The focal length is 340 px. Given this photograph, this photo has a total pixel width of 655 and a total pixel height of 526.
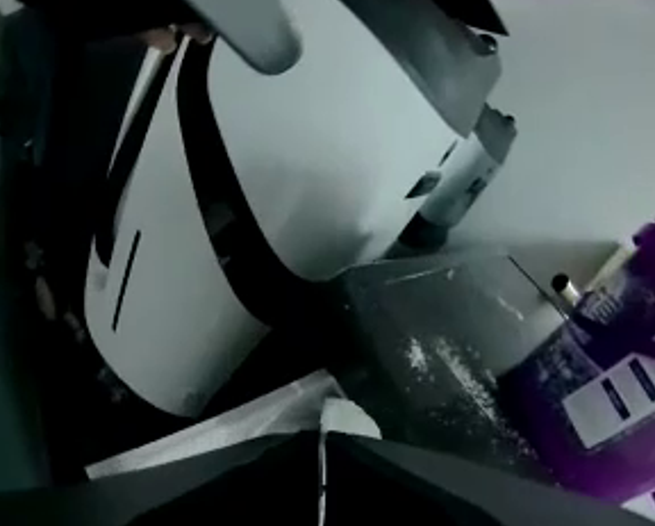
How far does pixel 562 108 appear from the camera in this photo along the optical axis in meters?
1.152

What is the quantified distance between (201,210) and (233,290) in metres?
0.118

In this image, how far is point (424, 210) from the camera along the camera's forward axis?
1.012 metres

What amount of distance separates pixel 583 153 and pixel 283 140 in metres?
1.334

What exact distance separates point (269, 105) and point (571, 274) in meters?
1.382

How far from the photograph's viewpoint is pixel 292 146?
1.241 ft

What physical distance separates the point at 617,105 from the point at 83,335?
187.4cm

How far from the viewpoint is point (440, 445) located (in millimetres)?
142

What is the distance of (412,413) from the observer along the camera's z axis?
146 mm

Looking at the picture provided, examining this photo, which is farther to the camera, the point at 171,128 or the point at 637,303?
the point at 171,128

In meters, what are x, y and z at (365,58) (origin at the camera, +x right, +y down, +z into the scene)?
(0.038, -0.210, 0.321)

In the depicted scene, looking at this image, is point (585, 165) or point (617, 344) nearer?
point (617, 344)

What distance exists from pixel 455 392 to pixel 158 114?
1.529ft

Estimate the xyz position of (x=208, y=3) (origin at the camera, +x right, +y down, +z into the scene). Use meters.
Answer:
(-0.039, -0.086, 0.095)

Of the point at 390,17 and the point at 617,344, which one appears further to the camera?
the point at 390,17

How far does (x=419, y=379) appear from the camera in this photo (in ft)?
0.547

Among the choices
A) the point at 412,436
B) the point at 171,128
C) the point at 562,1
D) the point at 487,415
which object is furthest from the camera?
the point at 562,1

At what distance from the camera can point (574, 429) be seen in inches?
6.58

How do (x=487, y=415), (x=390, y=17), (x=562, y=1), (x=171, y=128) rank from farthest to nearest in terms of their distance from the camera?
(x=562, y=1), (x=171, y=128), (x=390, y=17), (x=487, y=415)

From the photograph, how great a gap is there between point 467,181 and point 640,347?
0.960 m

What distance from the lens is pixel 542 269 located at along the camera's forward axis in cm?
129.1

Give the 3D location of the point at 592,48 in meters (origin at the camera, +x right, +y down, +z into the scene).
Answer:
(1.039, -0.845, 1.026)

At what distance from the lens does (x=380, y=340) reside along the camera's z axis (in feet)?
0.572
